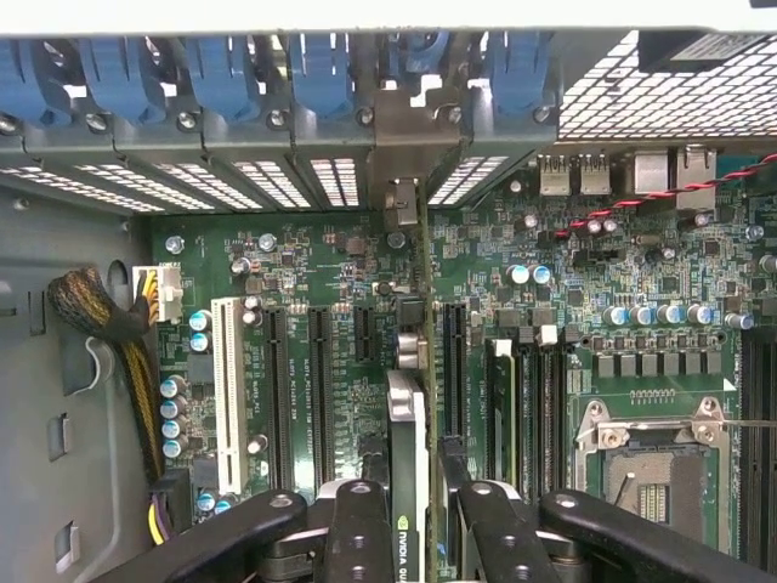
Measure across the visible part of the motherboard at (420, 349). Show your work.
Actual size ≈ 27.5 cm
Edge pixels: (159, 334), (742, 368)
Apparent size = √((742 − 159)² + (368 − 334)²) = 584 px
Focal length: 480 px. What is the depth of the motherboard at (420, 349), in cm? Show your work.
Depth = focal length × actual size / apparent size = 480 × 27.5 / 584 = 22.6 cm
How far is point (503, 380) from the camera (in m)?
0.201
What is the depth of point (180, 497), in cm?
20.7
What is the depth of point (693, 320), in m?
0.220
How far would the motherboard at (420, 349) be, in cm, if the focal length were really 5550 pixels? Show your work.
Depth = focal length × actual size / apparent size = 5550 × 27.5 / 584 = 261.3 cm
